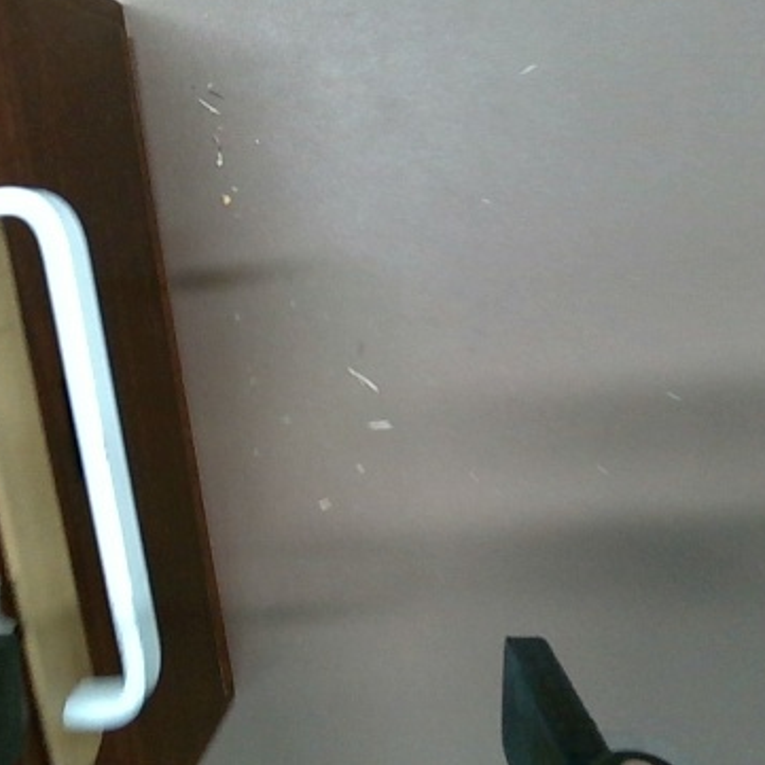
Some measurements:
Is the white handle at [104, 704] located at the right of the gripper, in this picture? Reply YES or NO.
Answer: NO
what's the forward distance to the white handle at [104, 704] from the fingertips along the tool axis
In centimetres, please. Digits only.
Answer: 8
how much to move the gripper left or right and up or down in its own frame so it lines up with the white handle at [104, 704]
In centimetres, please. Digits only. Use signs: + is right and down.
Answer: (-5, 5)
